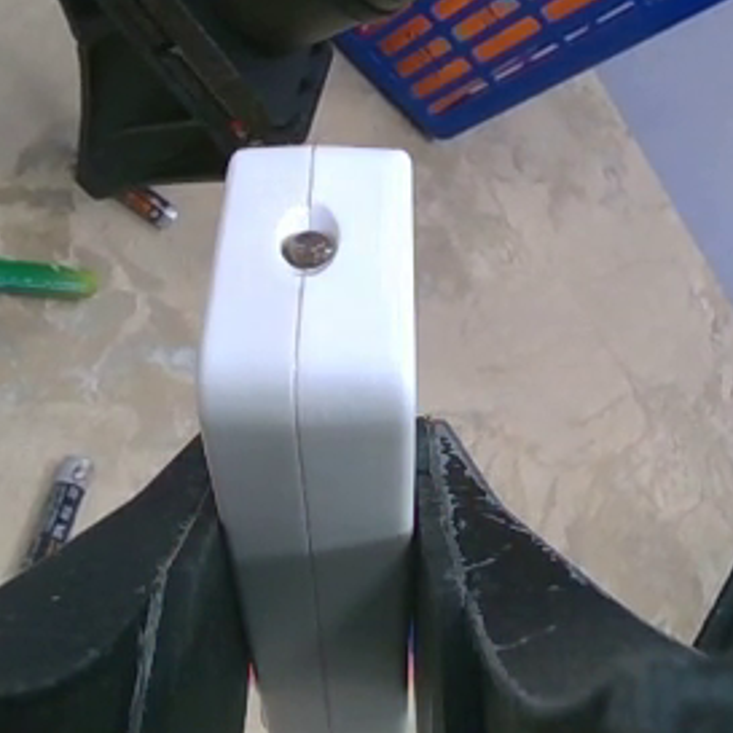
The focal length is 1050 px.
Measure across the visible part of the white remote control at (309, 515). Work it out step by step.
Real size ≈ 1.9 cm
Endpoints: (222, 516), (415, 515)
Size in pixels = sqrt((415 - 222)^2 + (516 - 515)^2) = 193 px
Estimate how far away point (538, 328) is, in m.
0.566
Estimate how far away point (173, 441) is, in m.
0.351
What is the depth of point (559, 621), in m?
0.077
